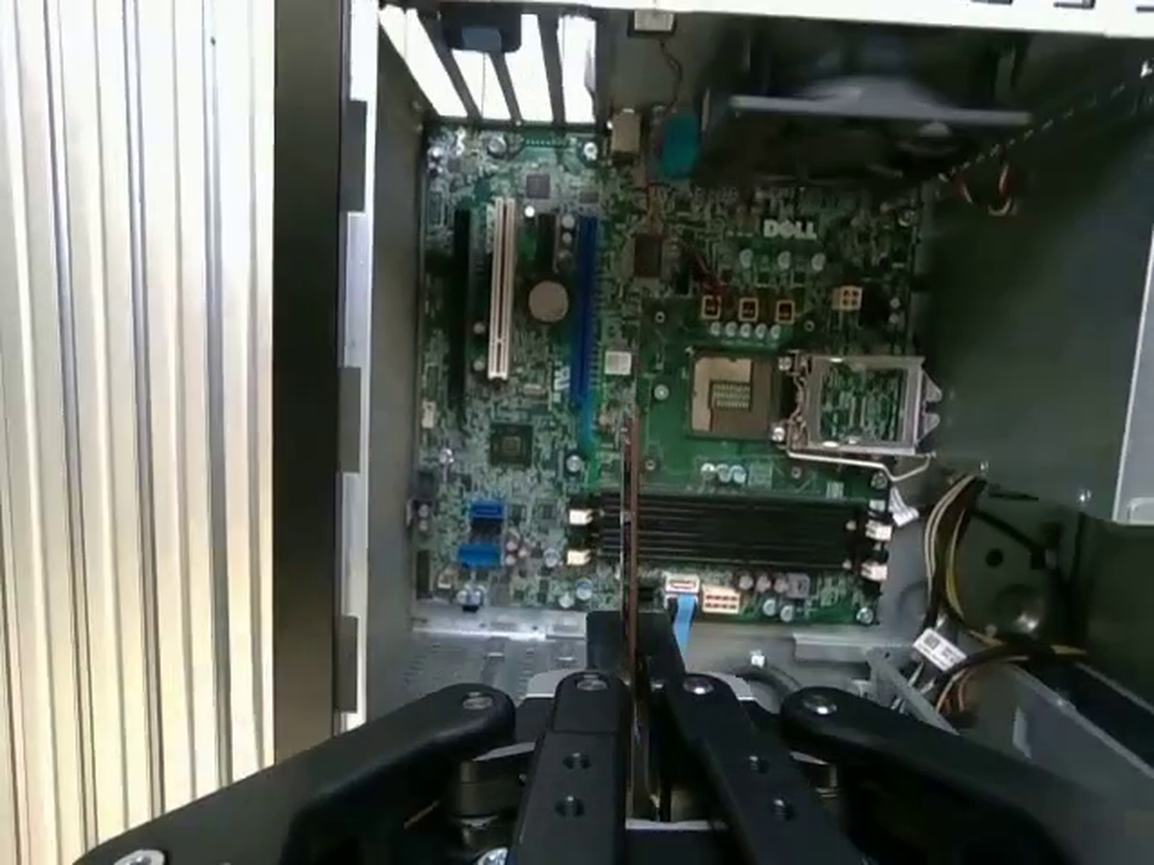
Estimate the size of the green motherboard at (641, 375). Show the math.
Actual size ≈ 24.3 cm
Edge pixels: (421, 364), (906, 389)
Size in pixels = √((906 − 421)² + (389 − 364)²) = 486 px
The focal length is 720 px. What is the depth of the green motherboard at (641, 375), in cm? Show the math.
Depth = focal length × actual size / size in pixels = 720 × 24.3 / 486 = 36.0 cm
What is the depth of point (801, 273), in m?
0.352
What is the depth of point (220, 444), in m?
0.384
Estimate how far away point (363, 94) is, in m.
0.201
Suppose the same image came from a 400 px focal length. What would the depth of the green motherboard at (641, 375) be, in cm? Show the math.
Depth = focal length × actual size / size in pixels = 400 × 24.3 / 486 = 20.0 cm
